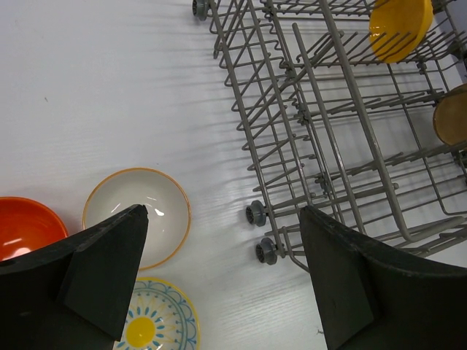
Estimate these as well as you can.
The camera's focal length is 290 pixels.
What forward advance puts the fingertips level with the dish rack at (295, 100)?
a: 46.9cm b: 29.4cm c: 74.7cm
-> b
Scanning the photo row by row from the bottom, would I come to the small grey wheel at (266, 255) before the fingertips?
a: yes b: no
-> a
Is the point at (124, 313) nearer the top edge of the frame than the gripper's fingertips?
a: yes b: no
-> b
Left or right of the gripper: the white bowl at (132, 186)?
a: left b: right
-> a
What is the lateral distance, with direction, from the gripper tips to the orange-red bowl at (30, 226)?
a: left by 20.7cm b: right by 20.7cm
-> a
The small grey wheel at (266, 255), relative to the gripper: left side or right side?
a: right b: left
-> a
